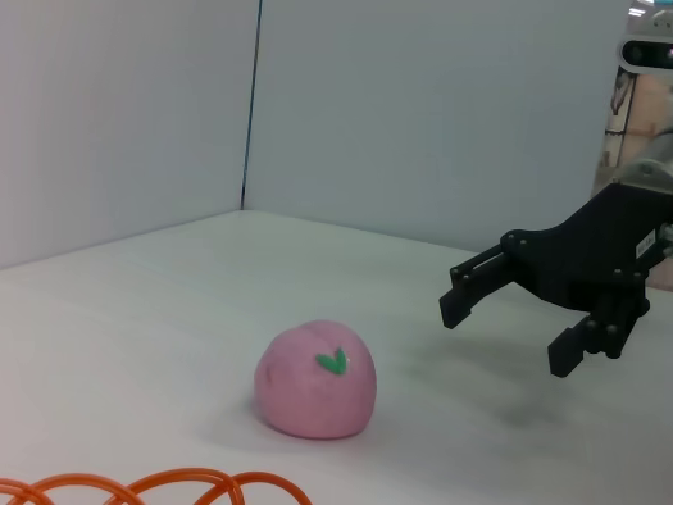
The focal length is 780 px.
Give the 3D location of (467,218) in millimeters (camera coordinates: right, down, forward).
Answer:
(136, -35, 812)

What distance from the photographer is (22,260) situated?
59.7 centimetres

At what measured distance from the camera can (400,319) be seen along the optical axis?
0.562 m

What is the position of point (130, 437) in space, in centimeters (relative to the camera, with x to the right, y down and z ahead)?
(-9.4, 8.4, 35.7)

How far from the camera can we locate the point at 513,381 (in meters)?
0.472

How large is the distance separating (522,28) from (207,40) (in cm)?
30.4

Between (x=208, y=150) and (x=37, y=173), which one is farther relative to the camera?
(x=208, y=150)

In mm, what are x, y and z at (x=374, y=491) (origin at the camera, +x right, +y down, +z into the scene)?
(16, 102, 337)

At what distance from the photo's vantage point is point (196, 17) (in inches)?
29.03

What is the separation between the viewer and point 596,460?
0.386 m

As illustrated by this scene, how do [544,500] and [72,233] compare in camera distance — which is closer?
[544,500]

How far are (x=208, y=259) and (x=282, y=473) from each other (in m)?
0.340

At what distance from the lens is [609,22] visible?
72.7 centimetres

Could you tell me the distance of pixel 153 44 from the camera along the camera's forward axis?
686 mm

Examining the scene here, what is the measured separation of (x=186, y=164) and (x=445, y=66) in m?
0.277

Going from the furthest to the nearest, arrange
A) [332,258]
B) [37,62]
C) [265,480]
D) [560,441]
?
[332,258], [37,62], [560,441], [265,480]

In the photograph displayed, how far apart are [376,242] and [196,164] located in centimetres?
19.7

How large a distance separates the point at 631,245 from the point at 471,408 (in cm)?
12.0

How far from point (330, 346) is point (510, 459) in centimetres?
10.1

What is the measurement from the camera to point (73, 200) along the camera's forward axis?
2.081 ft

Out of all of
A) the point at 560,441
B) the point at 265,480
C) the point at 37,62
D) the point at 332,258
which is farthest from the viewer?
the point at 332,258

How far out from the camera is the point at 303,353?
0.380 metres

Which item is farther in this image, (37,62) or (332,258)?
(332,258)
